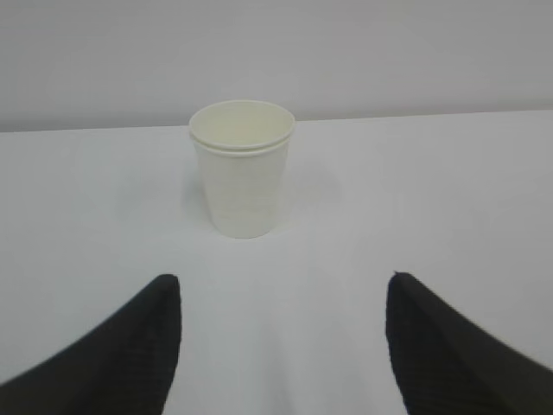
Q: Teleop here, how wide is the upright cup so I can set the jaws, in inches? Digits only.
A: 2.4
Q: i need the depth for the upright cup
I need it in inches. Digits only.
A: 10.9
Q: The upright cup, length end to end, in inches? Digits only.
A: 4.0
